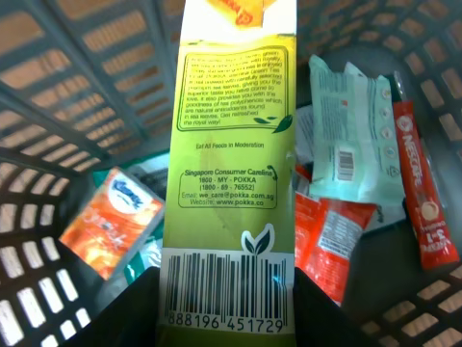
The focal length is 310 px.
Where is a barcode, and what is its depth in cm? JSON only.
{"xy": [226, 287], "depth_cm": 7.5}
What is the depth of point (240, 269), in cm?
7.5
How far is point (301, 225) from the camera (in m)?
0.25
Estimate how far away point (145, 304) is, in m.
0.07
